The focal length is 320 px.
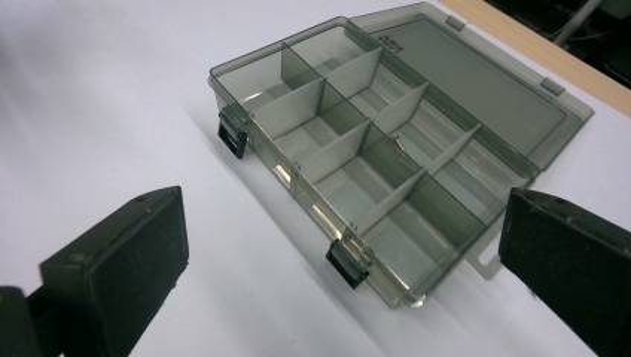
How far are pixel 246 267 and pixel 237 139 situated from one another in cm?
8.3

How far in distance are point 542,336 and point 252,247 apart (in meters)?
0.185

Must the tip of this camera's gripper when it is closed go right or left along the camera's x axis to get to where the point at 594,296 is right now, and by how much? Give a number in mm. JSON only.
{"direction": "right", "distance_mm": 47}

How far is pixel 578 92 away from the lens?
31.3 cm

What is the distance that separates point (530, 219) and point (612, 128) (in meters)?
0.315

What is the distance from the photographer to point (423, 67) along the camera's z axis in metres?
0.303

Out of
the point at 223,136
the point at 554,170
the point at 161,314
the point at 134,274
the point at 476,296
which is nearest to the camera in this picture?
the point at 134,274

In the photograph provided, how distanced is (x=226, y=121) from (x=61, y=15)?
22.0cm

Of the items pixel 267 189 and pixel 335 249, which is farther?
pixel 267 189

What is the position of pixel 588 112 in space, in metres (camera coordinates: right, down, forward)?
(0.244, -0.059, 0.286)

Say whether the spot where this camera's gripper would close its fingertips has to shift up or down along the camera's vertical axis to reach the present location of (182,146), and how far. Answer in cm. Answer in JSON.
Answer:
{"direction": "up", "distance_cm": 3.0}

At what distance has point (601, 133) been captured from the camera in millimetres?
290

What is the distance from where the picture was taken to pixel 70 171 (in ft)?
0.706

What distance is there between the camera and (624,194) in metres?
0.258

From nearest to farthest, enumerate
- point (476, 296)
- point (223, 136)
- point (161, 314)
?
point (161, 314), point (476, 296), point (223, 136)

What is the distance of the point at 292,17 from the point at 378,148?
0.636ft

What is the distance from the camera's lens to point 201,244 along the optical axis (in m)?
0.200

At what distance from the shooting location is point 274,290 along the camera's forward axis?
0.191m

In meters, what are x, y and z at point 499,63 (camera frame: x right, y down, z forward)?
(0.180, -0.112, 0.315)

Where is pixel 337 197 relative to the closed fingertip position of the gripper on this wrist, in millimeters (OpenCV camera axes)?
(7, 7, 116)

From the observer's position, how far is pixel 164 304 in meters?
0.180

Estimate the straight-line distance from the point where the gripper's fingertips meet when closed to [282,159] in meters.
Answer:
0.094

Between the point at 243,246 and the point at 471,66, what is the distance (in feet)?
0.887

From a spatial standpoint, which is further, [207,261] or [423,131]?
[423,131]

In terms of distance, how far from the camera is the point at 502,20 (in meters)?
0.387

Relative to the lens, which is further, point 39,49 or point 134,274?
point 39,49

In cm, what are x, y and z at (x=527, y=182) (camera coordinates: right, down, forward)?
(13.9, 0.3, 21.0)
